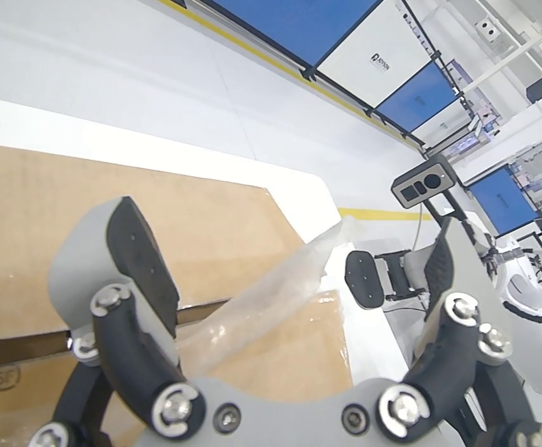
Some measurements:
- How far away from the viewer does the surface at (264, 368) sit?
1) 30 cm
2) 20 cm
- 2
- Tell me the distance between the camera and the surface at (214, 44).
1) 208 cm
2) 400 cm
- 1
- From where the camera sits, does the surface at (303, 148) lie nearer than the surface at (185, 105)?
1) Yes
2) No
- 2
